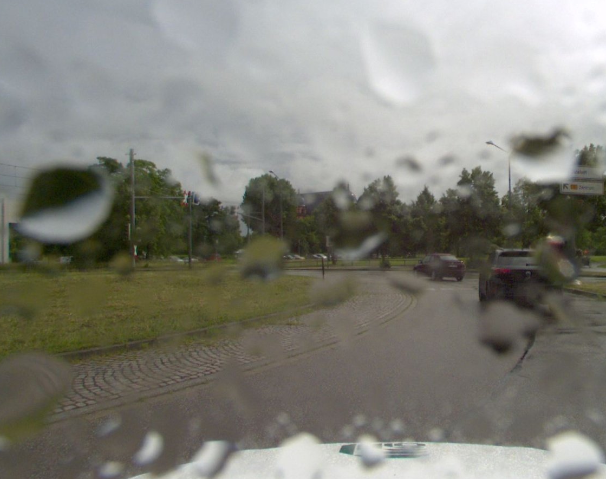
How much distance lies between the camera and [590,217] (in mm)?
34605

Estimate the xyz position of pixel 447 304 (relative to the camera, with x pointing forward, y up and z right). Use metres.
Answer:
(13.52, -1.71, 3.90)

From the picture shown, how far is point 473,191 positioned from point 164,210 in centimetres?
3854

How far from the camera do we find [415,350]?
292 inches

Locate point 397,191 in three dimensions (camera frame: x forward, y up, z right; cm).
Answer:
(5340, 488, 1003)

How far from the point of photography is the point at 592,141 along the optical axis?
35.8 m

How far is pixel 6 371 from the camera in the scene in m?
6.46

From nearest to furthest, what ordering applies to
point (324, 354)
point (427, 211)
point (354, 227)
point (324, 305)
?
1. point (324, 354)
2. point (324, 305)
3. point (427, 211)
4. point (354, 227)

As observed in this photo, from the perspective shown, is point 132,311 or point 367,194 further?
point 367,194

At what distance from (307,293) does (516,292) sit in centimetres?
582

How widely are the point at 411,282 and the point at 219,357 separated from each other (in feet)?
58.3

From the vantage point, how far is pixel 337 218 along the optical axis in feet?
209

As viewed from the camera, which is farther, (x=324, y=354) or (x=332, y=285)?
(x=332, y=285)

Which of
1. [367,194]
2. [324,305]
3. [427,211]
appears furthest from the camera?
[427,211]

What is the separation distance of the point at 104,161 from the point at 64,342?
6420 cm

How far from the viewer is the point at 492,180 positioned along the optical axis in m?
45.8

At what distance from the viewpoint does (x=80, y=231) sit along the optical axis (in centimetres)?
7379

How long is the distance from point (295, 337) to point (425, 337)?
2183 mm

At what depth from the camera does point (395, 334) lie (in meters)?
8.80

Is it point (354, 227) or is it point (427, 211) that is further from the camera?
point (354, 227)

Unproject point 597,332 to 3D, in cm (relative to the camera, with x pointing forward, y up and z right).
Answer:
(856, -162, 518)

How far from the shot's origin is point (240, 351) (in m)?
7.38

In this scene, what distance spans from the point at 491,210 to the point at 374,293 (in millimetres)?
31133
